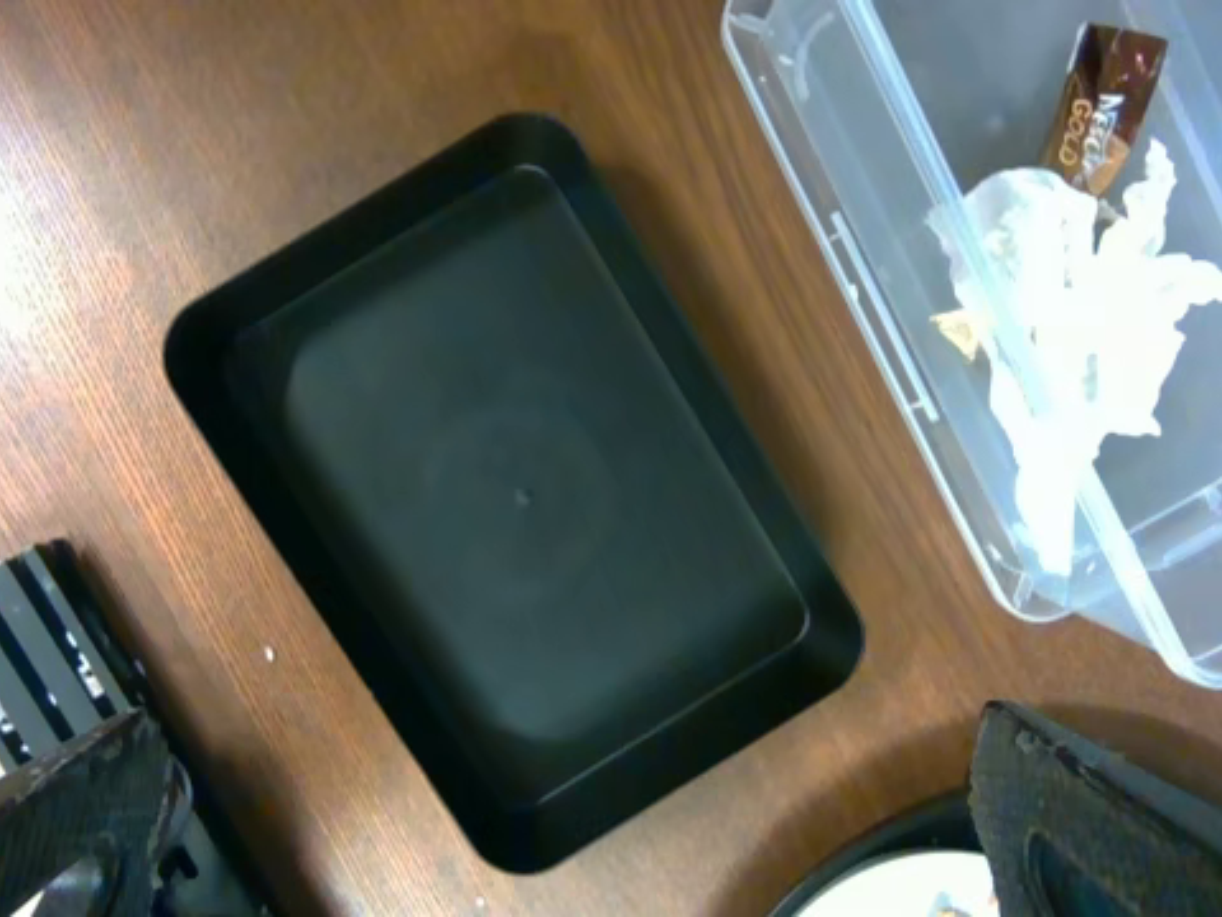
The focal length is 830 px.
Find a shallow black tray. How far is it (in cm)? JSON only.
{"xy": [449, 385], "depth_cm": 36.4}
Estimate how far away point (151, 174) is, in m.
0.353
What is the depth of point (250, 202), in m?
0.356
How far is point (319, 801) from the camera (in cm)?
37.3
